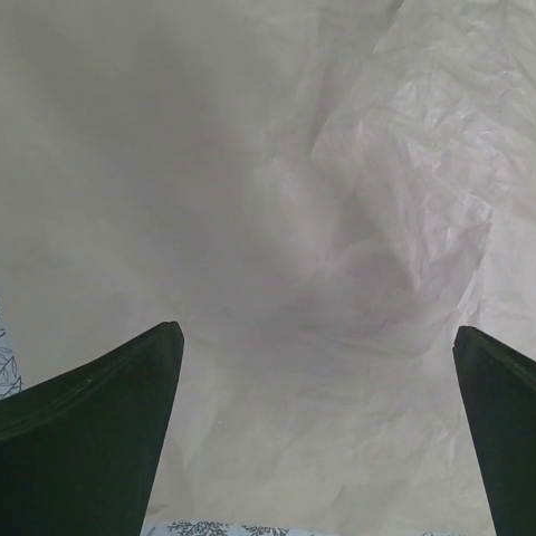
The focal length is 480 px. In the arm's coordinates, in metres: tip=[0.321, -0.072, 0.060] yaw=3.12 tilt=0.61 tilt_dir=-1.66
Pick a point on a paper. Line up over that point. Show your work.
Paper: at (333, 178)
Where the gripper would land: (316, 288)
Gap right in the image: about 0.007 m
Gap up in the image: about 0.044 m
Image right, in the arm's axes = (cos(yaw), sin(yaw)) = (cos(3.12), sin(3.12)) = (-1.000, 0.022)
Image up, in the arm's axes = (-sin(yaw), cos(yaw)) = (-0.022, -1.000)
Move = gap right * image right + gap up * image up = 0.007 * (-1.000, 0.022) + 0.044 * (-0.022, -1.000) = (-0.008, -0.044) m
New position = tip + move = (0.321, -0.072) + (-0.008, -0.044) = (0.313, -0.116) m
Distance to move = sqrt((-0.008)^2 + (-0.044)^2) = 0.045 m
Lined up already (within 0.02 m)? 0.045 >= 0.02, so no
